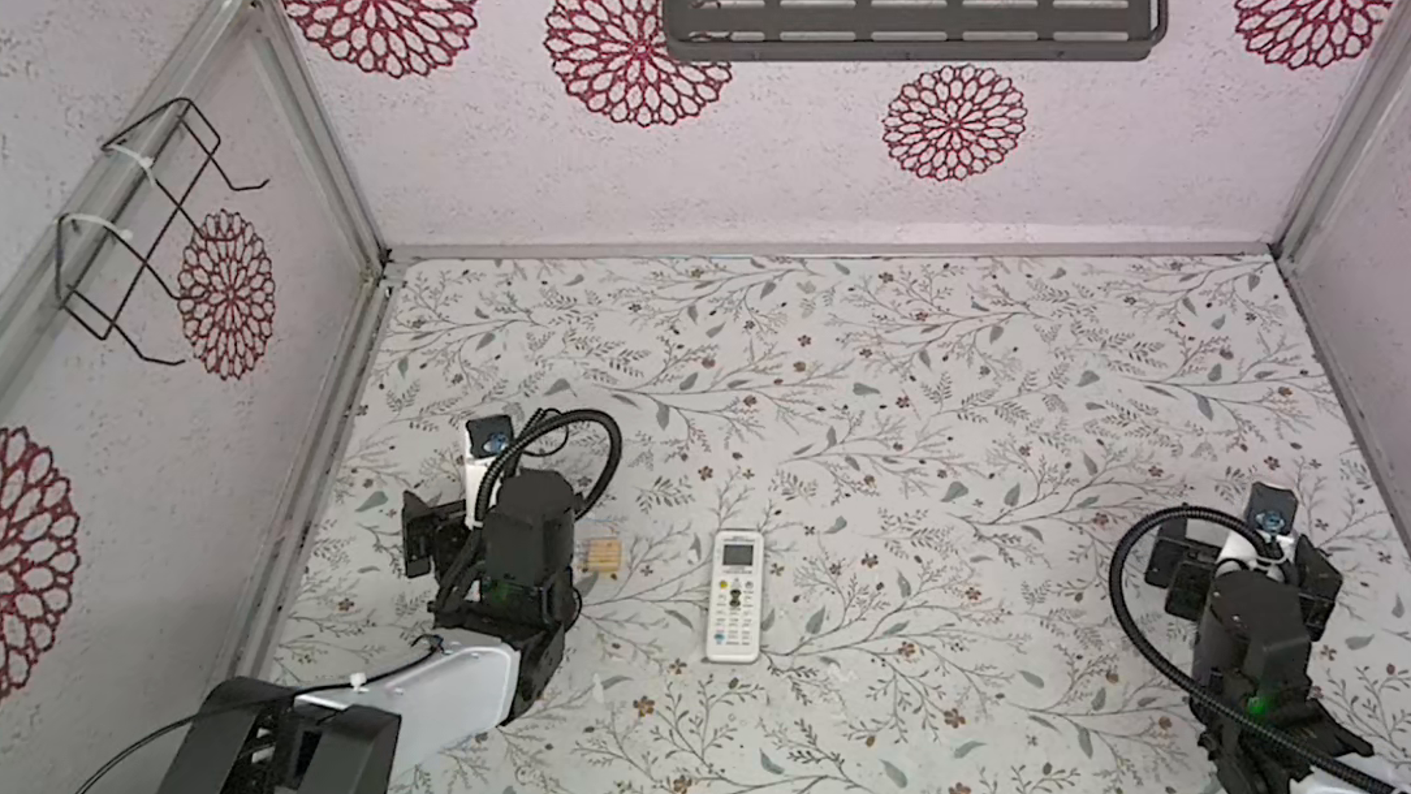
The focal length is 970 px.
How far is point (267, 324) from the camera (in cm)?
104.8
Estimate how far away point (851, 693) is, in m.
0.883
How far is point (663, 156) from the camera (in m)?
1.174
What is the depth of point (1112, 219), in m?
1.271
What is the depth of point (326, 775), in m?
0.447
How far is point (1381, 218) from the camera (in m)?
1.119
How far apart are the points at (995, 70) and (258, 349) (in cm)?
86.3
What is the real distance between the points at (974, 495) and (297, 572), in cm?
69.0
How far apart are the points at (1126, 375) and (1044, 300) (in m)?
0.140
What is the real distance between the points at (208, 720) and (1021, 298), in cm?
95.3
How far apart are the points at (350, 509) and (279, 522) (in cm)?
10.5
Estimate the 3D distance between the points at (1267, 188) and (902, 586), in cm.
70.8
